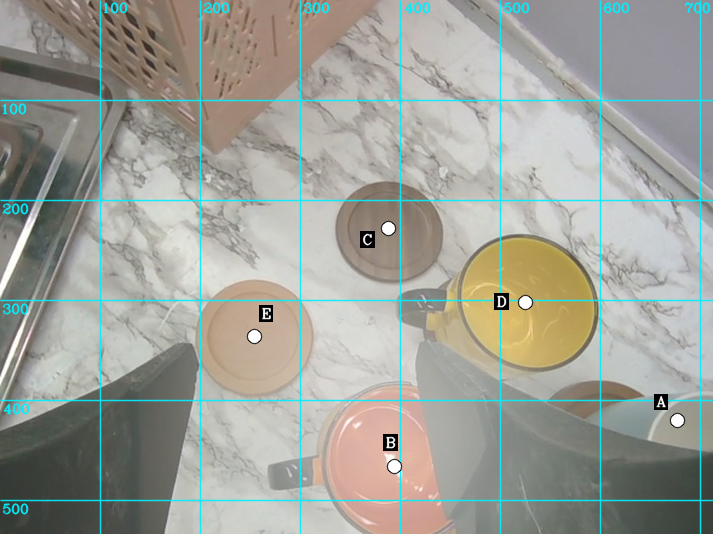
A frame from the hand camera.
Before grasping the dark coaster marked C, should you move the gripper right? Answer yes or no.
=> Yes.
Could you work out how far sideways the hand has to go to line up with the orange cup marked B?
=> Looks like 5.5 cm right.
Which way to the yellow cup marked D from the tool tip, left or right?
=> Right, as far as I can tell.
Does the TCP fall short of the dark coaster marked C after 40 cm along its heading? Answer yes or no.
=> No.
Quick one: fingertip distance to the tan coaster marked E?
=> Approximately 22.6 cm.
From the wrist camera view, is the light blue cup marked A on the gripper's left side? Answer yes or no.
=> No.
